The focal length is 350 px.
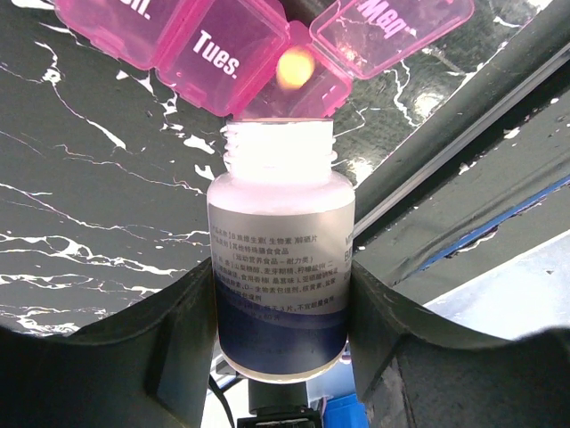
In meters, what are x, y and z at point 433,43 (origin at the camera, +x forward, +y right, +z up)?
(0.131, 0.056, 0.066)

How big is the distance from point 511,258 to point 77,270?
32.2 centimetres

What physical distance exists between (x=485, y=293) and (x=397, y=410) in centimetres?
29.4

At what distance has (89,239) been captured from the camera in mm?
212

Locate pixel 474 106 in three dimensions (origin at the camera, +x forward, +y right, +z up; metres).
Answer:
(0.177, 0.097, 0.057)

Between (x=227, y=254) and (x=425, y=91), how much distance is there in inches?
4.30

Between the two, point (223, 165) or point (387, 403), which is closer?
point (387, 403)

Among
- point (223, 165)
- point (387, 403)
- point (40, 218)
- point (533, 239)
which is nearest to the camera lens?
point (387, 403)

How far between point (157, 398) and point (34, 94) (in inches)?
5.05

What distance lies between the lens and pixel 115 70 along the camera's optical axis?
0.426 ft

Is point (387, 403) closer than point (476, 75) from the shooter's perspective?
Yes

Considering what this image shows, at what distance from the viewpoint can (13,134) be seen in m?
0.148

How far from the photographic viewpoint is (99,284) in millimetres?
257

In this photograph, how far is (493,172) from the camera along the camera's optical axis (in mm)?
191

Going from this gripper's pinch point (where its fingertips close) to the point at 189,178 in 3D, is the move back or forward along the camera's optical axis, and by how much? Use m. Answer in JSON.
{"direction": "forward", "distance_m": 0.029}

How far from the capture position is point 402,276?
0.280 m

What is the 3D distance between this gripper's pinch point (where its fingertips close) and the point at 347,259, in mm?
40

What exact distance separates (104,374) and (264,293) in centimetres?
5.8

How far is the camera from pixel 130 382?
0.059m

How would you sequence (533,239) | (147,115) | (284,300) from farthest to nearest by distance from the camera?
1. (533,239)
2. (147,115)
3. (284,300)

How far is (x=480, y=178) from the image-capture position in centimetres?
19.5

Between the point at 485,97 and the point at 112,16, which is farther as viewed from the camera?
the point at 485,97

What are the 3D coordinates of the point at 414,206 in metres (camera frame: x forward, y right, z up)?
(0.212, 0.078, 0.007)

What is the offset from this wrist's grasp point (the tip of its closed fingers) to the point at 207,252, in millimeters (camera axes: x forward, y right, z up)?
(85, -52, -5)

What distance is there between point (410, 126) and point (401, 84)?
24mm

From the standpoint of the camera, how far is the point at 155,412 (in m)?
0.073

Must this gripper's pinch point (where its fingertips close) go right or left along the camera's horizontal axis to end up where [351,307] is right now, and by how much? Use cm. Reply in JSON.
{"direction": "right", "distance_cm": 2.5}
